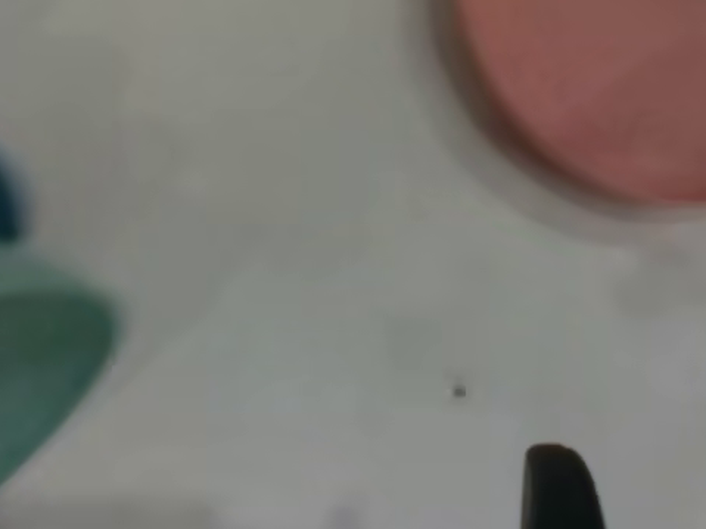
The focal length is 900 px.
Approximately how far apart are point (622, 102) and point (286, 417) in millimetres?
217

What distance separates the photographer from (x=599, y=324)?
38.6 centimetres

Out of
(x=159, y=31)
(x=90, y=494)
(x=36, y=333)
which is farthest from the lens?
(x=159, y=31)

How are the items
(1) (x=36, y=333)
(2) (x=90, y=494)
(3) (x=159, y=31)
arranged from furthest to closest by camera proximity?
(3) (x=159, y=31) → (2) (x=90, y=494) → (1) (x=36, y=333)

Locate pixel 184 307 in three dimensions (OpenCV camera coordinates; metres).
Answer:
(-0.062, 0.016, 0.338)

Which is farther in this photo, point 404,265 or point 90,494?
point 404,265

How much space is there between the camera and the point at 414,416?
350 millimetres

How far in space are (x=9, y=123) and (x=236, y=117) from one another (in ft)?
0.271

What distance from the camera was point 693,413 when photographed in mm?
386

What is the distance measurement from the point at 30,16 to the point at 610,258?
0.256 meters

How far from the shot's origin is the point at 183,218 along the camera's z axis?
1.144ft

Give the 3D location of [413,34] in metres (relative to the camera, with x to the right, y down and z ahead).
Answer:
(0.027, -0.101, 0.402)

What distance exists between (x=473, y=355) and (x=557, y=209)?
0.081 metres

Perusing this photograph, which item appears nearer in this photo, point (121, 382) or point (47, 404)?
point (47, 404)

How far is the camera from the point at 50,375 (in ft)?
0.852

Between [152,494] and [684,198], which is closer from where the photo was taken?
[152,494]

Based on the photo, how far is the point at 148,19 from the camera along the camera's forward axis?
368 millimetres

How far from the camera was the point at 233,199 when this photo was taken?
1.171 feet

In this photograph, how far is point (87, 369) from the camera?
0.264 metres

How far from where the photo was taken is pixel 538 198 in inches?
15.61

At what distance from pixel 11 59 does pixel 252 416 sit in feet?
0.522

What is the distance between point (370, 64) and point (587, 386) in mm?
166

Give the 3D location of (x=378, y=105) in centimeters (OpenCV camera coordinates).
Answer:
(1.1, -6.8, 38.7)
